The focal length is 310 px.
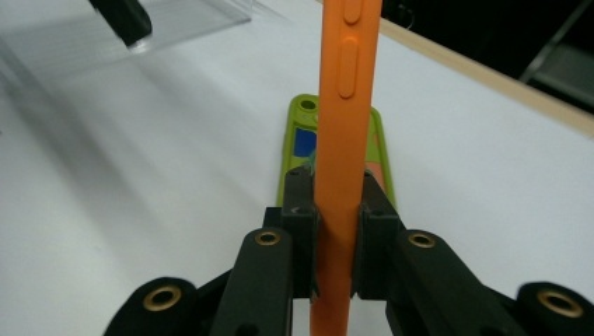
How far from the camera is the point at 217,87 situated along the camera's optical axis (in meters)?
0.26

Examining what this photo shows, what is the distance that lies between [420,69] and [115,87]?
0.980 feet

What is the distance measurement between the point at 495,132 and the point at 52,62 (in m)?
0.39

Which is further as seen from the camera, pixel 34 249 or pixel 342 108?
pixel 34 249

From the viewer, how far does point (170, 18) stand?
33.2cm

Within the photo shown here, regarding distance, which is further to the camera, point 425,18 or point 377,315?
point 425,18

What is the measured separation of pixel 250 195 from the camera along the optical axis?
7.68 inches

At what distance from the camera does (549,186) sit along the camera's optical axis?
0.776 ft

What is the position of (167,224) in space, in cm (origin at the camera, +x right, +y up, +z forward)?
(-7.4, -3.3, 17.4)

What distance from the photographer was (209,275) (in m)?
0.16

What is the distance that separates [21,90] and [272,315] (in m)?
0.28

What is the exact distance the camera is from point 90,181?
18.6 cm

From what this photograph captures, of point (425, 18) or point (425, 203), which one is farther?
point (425, 18)

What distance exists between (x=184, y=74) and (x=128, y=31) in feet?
0.30

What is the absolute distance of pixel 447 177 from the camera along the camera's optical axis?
0.23 m

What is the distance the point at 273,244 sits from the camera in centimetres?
6.8

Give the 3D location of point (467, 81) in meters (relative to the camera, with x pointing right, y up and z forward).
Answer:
(0.184, 0.093, 0.327)
